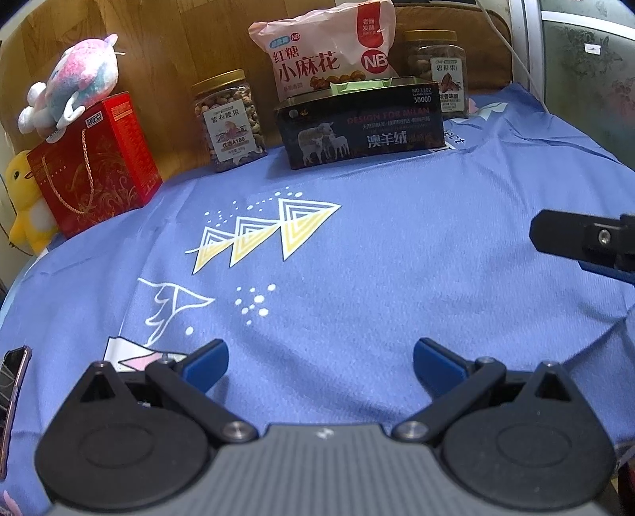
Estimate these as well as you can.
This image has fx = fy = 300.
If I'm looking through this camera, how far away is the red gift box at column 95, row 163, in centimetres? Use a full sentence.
Seen from the camera, the red gift box at column 95, row 163 lies at a depth of 33.7 cm.
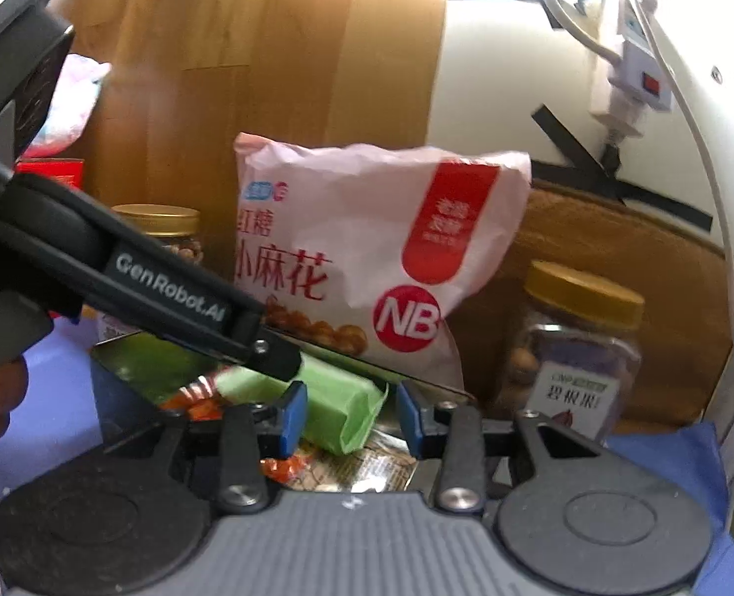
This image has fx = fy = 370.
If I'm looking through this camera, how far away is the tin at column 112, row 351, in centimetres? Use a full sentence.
Seen from the camera, the tin at column 112, row 351 lies at a depth of 17.7 cm.
